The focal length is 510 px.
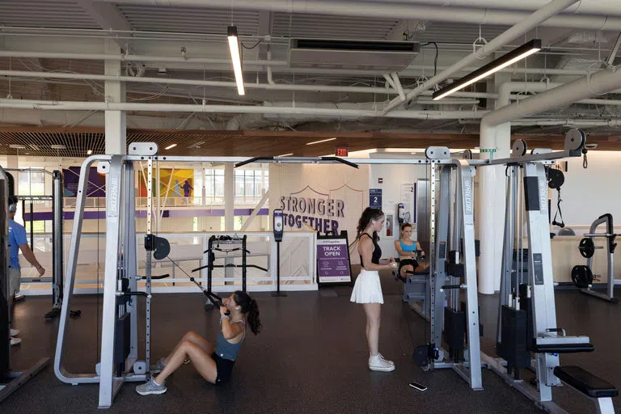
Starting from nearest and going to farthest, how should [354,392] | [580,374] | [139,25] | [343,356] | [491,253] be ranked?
1. [580,374]
2. [354,392]
3. [343,356]
4. [139,25]
5. [491,253]

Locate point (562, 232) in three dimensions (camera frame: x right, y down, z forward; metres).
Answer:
(4.91, 0.50, 9.88)

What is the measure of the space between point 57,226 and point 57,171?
28.1 inches

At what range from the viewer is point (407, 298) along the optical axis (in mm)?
6699

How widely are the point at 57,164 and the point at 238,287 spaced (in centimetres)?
2066

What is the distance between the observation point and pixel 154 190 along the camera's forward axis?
78.2 ft

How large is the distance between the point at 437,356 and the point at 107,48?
6.29 meters

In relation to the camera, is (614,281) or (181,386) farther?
(614,281)

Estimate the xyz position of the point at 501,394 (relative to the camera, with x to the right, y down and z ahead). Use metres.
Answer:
(1.60, 1.58, 4.25)

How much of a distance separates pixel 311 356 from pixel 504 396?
189cm

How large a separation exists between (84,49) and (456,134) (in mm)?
6654

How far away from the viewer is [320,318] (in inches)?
266

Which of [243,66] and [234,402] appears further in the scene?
[243,66]

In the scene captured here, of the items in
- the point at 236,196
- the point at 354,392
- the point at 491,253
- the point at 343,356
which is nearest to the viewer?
the point at 354,392

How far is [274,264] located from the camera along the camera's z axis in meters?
8.57

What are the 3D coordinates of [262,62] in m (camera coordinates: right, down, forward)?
(-0.70, -2.09, 7.32)

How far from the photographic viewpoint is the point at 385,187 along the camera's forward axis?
38.7 ft

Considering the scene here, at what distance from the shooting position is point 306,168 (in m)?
14.6

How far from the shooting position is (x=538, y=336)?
3.94m

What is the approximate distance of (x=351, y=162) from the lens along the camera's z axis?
4418mm

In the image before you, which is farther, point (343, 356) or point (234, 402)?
point (343, 356)

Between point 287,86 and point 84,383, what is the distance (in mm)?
4934

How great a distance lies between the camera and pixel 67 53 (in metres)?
7.12
